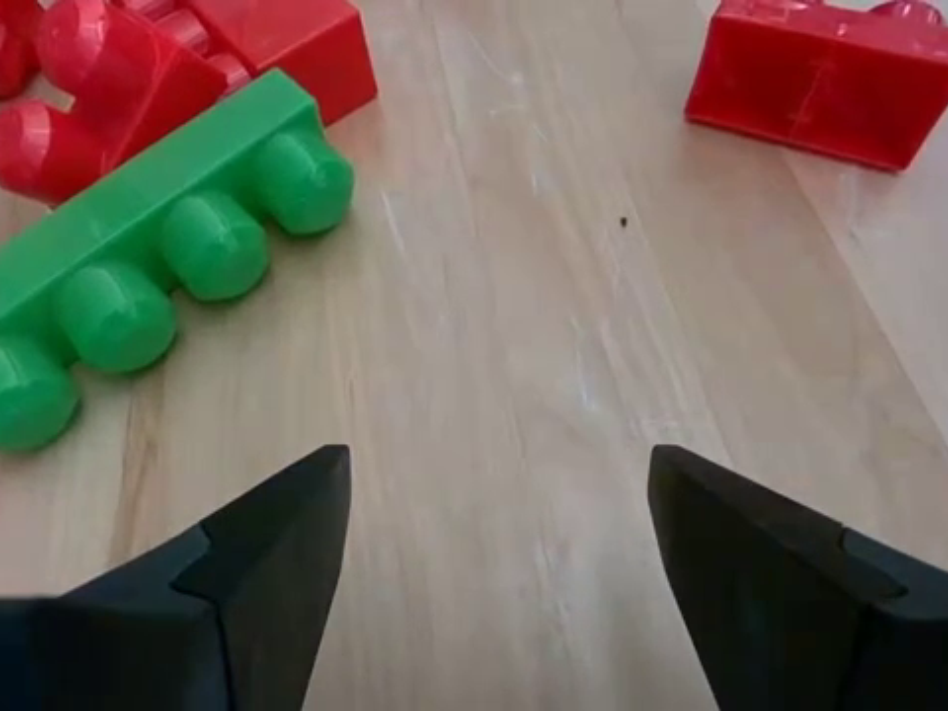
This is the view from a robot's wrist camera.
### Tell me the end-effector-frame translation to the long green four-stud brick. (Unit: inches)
left by 3.8 inches; up by 0.6 inches; forward by 2.5 inches

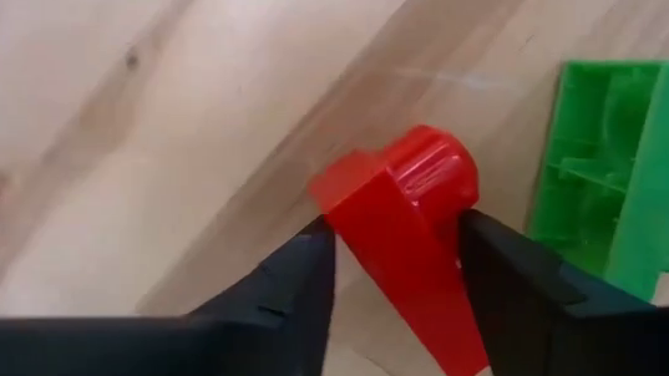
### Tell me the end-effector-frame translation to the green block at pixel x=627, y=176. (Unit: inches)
right by 2.2 inches; up by 0.8 inches; back by 0.3 inches

